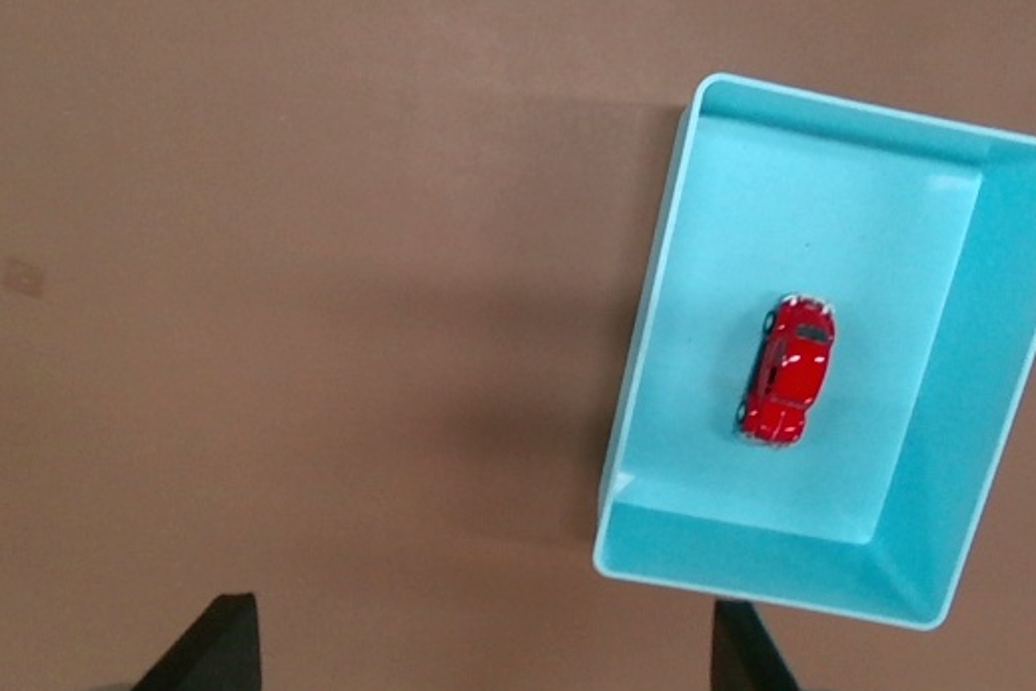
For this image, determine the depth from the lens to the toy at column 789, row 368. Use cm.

about 53.3 cm

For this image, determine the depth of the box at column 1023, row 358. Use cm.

about 47.0 cm

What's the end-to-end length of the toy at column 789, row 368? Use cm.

about 10.8 cm

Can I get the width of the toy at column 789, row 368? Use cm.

about 4.8 cm

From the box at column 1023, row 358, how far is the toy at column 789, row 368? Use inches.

about 5.5 in

